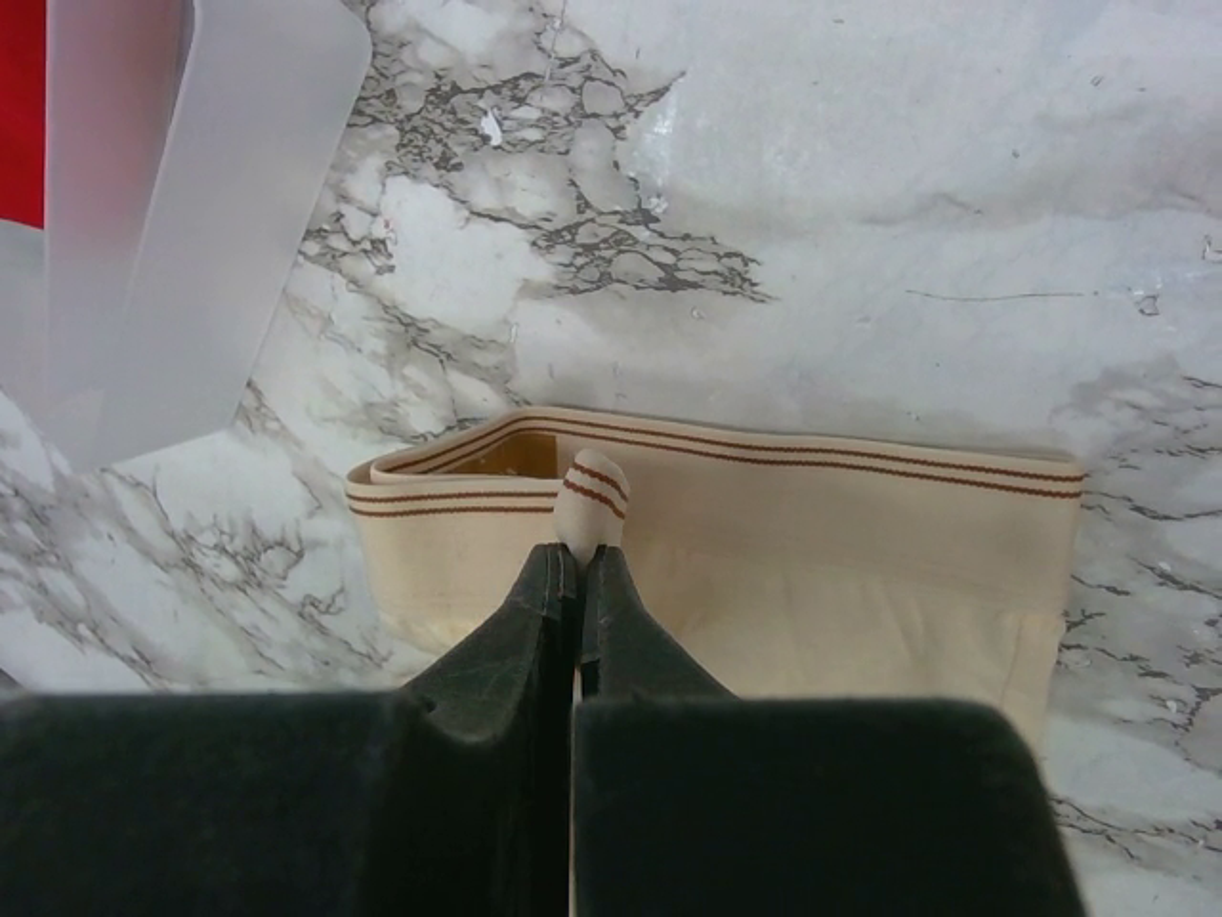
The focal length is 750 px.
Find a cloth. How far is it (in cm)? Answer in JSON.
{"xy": [812, 564], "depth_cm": 20.1}
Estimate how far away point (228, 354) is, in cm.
26.8
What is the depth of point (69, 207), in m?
0.234
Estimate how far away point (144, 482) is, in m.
0.345
